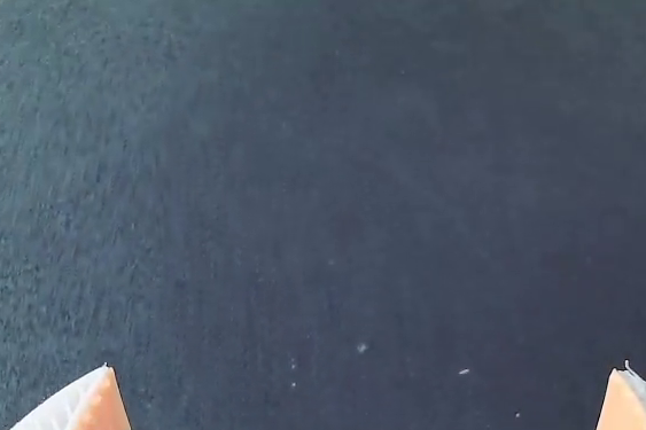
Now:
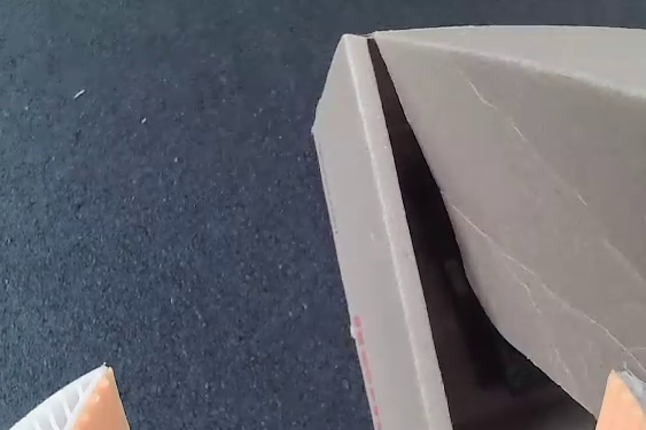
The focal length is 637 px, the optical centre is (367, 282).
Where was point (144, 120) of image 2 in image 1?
[515, 416]
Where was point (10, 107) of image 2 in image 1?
[392, 359]
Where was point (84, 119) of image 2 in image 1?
[464, 398]
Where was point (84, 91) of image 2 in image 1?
[467, 371]
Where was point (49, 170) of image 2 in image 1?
out of view
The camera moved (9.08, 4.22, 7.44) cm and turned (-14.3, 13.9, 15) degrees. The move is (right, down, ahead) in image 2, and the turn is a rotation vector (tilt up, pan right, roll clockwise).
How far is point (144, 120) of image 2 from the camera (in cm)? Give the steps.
In image 1: (515, 416)
Lens distortion: too large to triangulate
Depth by eye: about 22.8 cm
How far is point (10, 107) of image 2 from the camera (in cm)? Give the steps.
In image 1: (392, 359)
Lens distortion: too large to triangulate
Depth by eye: about 21.8 cm
